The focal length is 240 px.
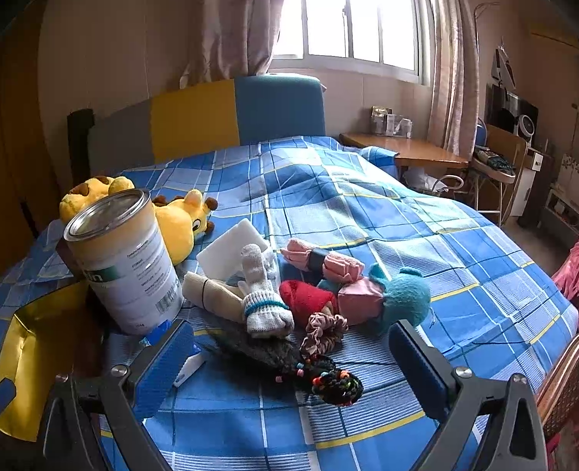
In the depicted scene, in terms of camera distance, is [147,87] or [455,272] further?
[147,87]

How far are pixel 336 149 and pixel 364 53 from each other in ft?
2.74

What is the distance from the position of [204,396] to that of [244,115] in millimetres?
939

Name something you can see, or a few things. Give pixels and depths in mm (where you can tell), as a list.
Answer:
- soft yellow toy animal (179, 220): 345 mm
- white knitted glove (263, 293): 268 mm
- brown frilly hair band (323, 328)
- tall round white tin (128, 266): 213 mm
- rolled cream cloth (215, 293): 284 mm
- flat white block (230, 250): 326 mm

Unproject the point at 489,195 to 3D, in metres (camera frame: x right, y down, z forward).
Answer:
(1.546, -0.342, 1.343)

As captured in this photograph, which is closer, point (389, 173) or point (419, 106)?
point (389, 173)

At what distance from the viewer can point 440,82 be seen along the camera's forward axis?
1.02 meters

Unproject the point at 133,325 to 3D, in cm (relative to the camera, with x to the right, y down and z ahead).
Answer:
(-20.7, 11.5, 24.7)

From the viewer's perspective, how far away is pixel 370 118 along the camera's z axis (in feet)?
4.04

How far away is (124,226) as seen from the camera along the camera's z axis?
20.0cm

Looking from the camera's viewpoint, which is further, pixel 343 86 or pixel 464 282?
pixel 343 86

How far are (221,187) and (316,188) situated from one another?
0.935 ft

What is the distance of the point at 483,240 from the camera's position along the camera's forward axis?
16.22 inches

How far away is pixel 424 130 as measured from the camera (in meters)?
1.28

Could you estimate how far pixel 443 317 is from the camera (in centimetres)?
27.0

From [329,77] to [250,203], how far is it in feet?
3.27

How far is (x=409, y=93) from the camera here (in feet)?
3.85

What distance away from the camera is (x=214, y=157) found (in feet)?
2.70
